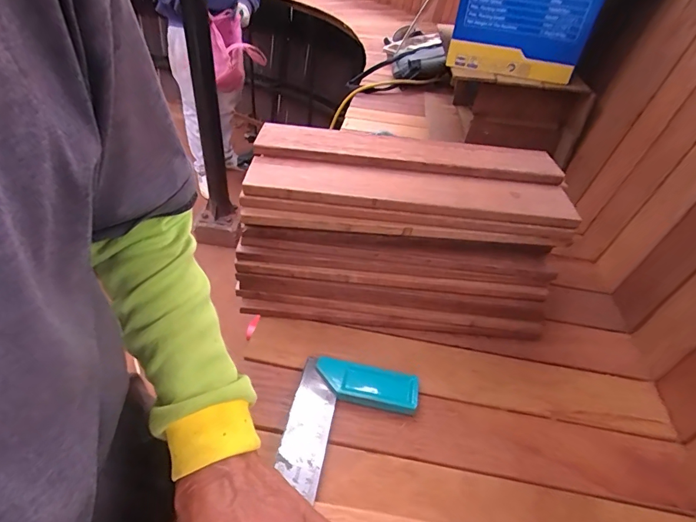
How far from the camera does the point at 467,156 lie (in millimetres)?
481

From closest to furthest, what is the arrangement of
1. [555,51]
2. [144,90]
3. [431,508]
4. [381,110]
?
[144,90], [431,508], [555,51], [381,110]

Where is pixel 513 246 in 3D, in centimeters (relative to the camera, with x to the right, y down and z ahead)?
(17.0, -1.5, 44.8)

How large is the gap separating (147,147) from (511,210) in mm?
332

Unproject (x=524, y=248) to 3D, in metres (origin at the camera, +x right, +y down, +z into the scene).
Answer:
(0.183, -0.013, 0.450)

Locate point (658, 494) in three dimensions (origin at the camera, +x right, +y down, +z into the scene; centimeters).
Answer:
(26.2, 19.8, 36.7)

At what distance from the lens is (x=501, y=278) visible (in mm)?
461

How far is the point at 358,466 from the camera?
357mm

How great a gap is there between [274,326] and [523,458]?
0.269 m

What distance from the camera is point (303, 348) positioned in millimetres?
449

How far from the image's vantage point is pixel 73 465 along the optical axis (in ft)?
0.750

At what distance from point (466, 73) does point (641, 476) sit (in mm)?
608

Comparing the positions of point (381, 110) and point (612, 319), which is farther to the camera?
point (381, 110)

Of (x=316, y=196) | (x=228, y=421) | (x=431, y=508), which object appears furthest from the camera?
(x=316, y=196)

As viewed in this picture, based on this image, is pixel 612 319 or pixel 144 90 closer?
pixel 144 90

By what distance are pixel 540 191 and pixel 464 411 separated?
24.1 cm

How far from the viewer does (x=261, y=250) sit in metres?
0.448

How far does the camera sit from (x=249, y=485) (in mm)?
267

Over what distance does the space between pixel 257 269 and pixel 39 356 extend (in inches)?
10.51

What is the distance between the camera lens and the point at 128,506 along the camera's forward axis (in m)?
0.310

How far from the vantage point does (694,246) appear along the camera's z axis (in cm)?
50.6

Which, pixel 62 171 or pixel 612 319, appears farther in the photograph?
pixel 612 319

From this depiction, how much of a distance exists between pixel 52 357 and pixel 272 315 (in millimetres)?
276
